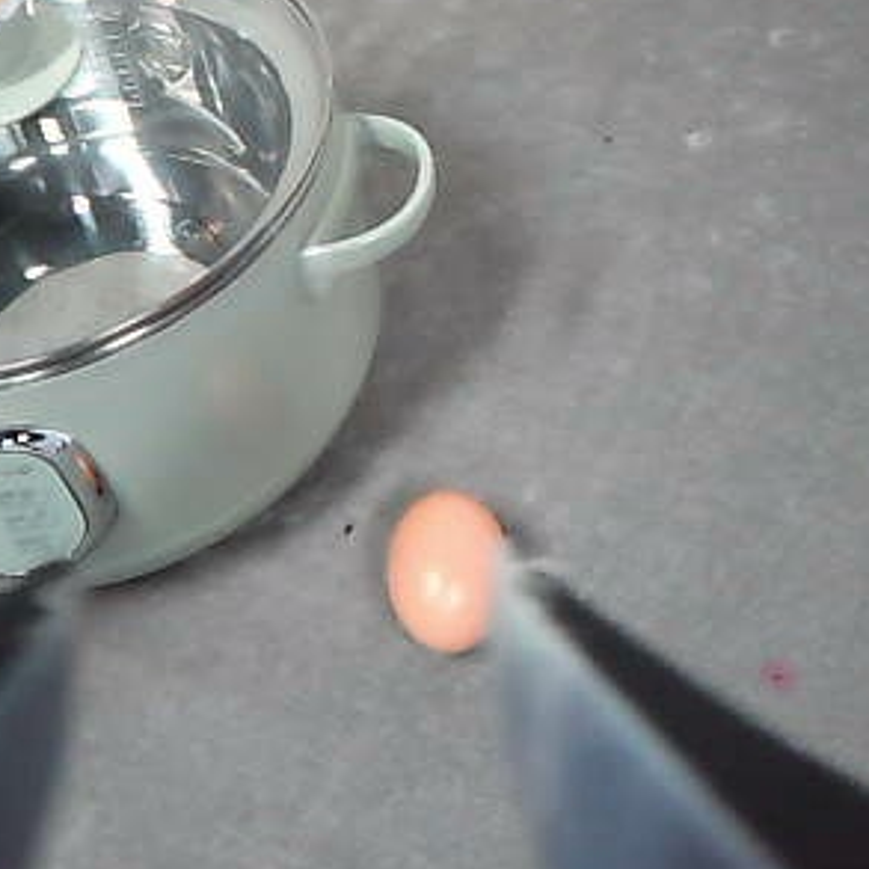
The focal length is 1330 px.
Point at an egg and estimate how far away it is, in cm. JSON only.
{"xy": [446, 544], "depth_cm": 45.2}
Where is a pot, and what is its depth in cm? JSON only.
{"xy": [25, 262], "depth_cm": 57.9}
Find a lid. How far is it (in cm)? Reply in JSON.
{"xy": [25, 149], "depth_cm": 54.9}
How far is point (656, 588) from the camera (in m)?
0.470
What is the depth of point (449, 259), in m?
0.588
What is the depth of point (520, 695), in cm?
12.0
